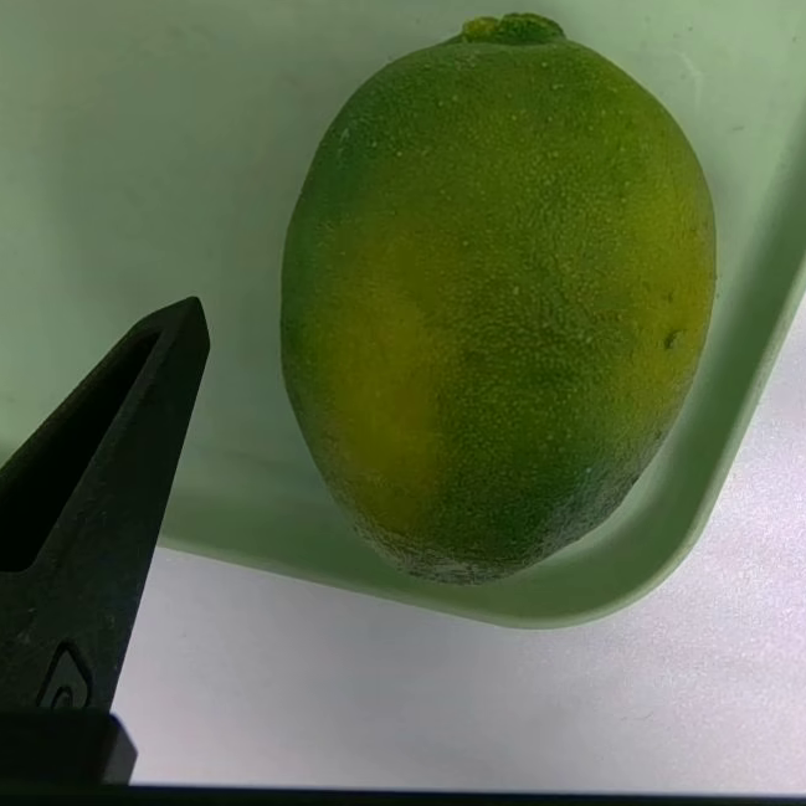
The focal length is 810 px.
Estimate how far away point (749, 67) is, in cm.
15.0
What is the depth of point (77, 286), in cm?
15.7
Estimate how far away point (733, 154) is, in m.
0.15
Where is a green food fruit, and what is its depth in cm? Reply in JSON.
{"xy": [498, 280], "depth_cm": 9.5}
